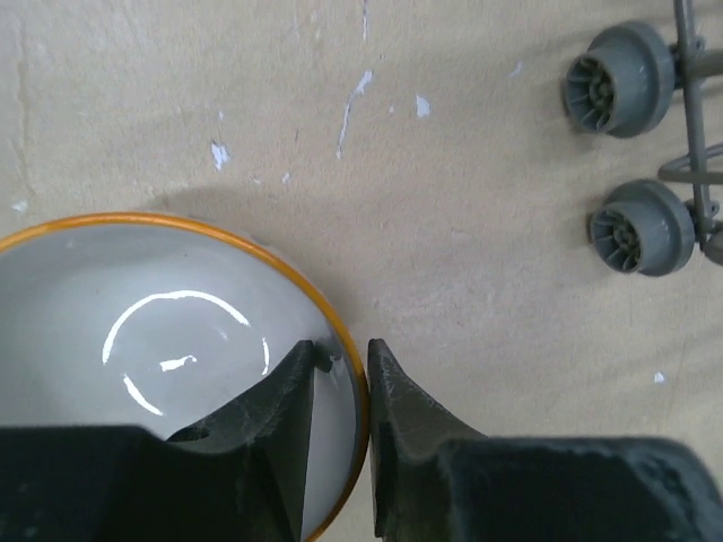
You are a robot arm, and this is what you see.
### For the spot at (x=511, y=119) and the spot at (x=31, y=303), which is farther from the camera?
the spot at (x=511, y=119)

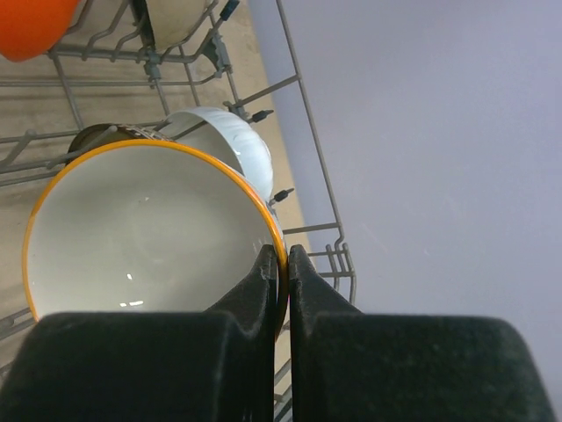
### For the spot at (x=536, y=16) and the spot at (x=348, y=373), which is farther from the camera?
the spot at (x=536, y=16)

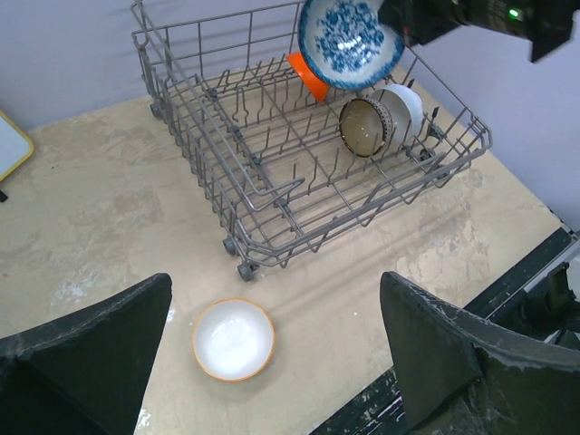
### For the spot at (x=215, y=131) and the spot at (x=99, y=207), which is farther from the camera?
the spot at (x=215, y=131)

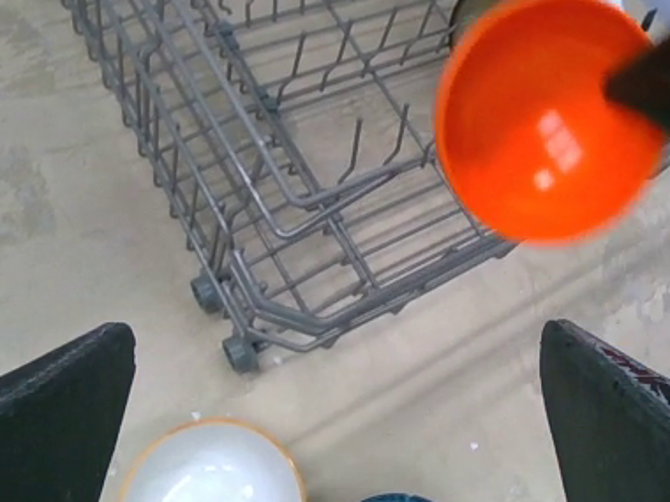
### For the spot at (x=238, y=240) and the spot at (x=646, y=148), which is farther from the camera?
the spot at (x=238, y=240)

